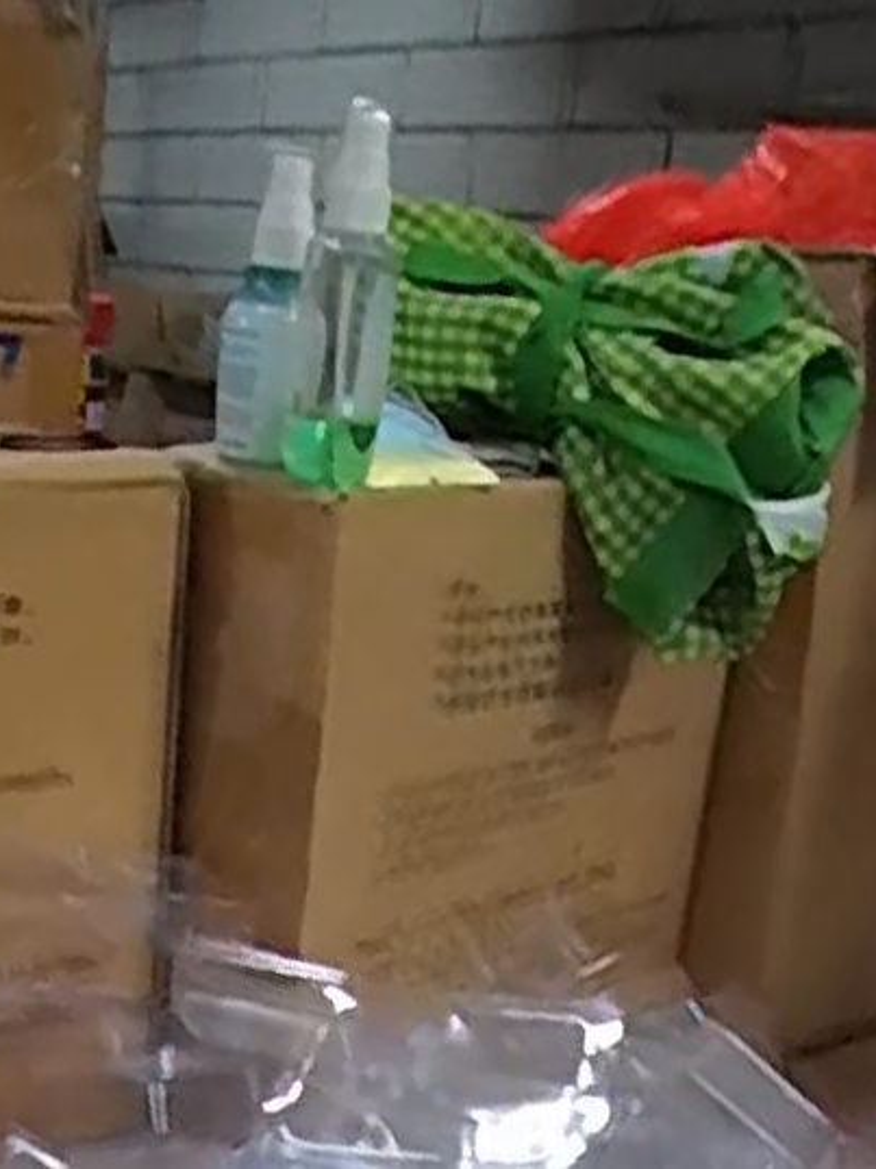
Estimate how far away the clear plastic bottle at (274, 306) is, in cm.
61.7
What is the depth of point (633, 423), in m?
0.628
